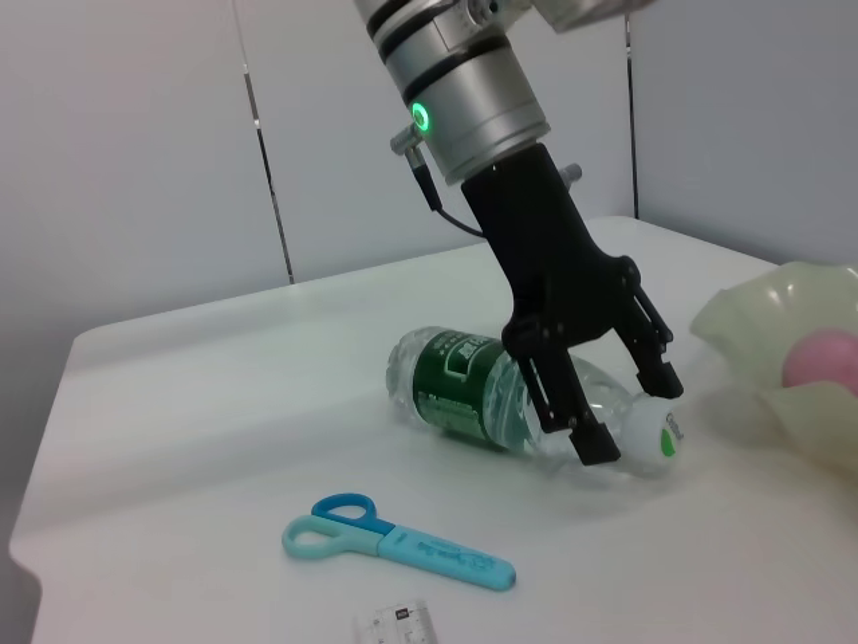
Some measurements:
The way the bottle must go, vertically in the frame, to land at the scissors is down.
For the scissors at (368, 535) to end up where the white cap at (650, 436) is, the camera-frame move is 13.5 cm right, 4.8 cm up and 0.0 cm back.
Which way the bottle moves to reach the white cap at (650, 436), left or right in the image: right.
